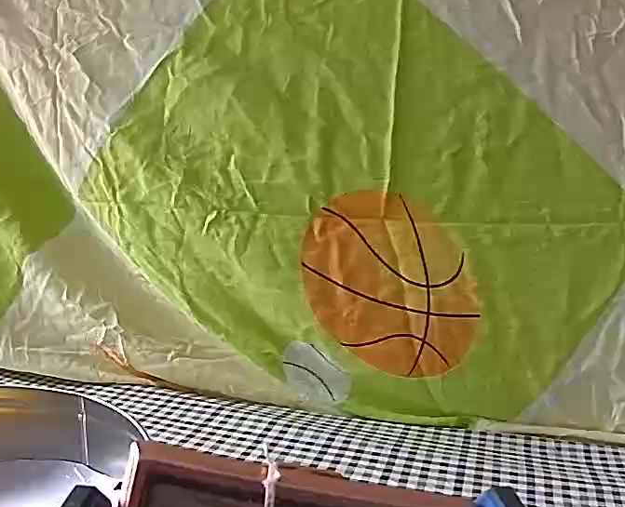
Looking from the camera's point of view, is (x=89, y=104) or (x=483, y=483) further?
(x=89, y=104)

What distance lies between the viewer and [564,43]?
43.4 centimetres

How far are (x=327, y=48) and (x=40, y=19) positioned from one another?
1.007 ft

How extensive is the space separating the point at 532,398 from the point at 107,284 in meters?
0.421

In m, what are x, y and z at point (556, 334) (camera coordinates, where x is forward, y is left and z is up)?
(0.455, -0.209, -0.064)

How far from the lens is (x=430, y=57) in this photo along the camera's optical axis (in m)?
0.456

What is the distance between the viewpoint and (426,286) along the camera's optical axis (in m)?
0.473

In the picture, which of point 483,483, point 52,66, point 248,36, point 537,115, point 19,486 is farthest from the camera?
point 52,66

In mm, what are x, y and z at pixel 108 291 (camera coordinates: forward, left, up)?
(551, 205, -35)

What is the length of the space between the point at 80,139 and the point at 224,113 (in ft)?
0.503

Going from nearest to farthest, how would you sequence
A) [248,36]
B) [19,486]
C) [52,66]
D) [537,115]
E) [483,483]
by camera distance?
[19,486], [483,483], [537,115], [248,36], [52,66]

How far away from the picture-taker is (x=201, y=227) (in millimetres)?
507

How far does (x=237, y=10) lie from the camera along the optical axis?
48.3cm

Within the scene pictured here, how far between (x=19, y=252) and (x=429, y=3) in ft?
1.557

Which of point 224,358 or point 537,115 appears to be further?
point 224,358

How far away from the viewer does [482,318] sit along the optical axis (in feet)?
1.530

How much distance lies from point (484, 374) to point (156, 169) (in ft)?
1.131

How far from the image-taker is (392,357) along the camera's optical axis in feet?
1.601

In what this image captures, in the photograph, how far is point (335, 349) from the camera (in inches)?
19.76

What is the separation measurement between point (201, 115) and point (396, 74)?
0.172 meters

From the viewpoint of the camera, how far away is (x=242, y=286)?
0.509 m

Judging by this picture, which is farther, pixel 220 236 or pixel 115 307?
pixel 115 307

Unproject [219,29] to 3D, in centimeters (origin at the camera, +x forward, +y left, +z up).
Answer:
(48.6, 8.1, 20.5)
